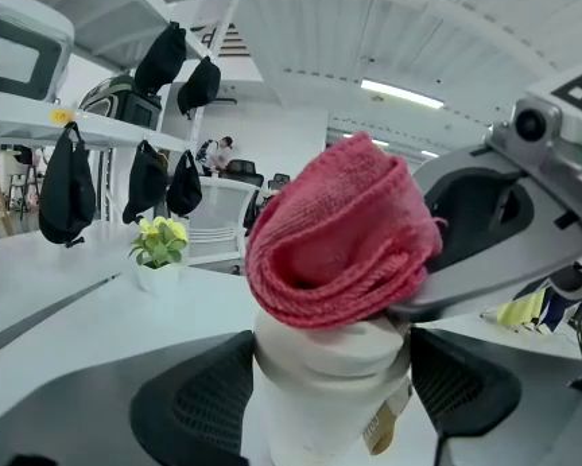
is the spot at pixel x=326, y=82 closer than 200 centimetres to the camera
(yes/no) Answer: no
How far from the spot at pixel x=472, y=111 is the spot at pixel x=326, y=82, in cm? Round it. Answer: Around 275 centimetres.
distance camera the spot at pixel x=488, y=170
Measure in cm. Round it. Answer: Approximately 9 centimetres.
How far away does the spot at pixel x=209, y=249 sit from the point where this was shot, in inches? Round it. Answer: The depth is 48 inches.
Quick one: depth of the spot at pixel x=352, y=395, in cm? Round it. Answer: I'd say 6 centimetres.
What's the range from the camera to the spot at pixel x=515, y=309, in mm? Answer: 1123 millimetres or so.
